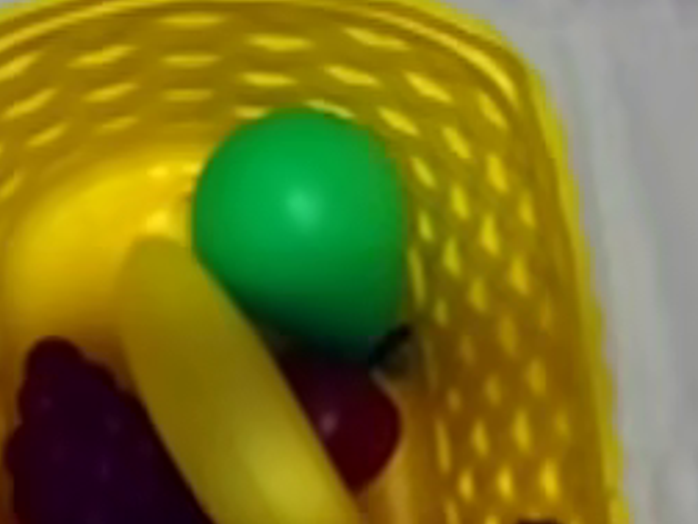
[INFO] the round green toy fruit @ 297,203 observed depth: 12.1 inches
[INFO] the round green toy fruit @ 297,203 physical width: 2.6 inches
